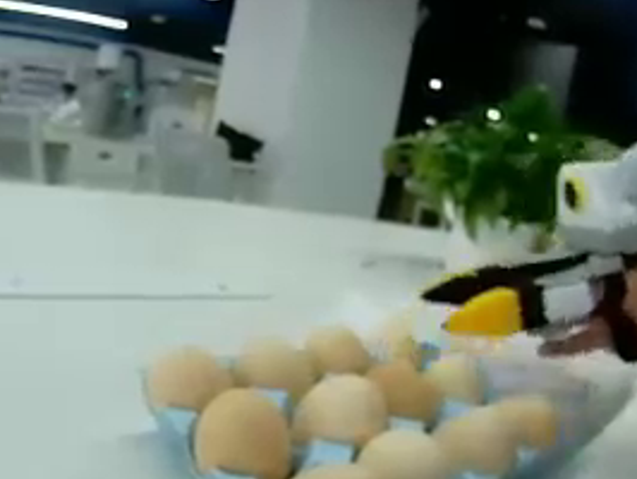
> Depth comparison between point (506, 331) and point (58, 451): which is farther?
Point (506, 331).
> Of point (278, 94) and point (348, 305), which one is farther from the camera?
Point (278, 94).
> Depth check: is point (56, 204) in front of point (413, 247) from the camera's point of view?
Yes.
